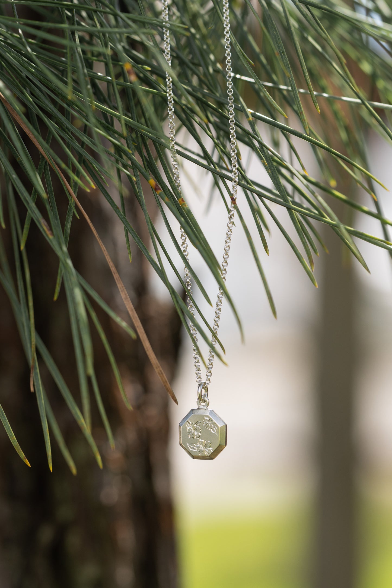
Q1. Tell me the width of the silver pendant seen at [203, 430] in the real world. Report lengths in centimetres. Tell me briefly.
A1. The silver pendant seen at [203, 430] is roughly 1.2 centimeters across.

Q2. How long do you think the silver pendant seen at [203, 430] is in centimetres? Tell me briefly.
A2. End to end, the silver pendant seen at [203, 430] spans about 1.8 centimeters.

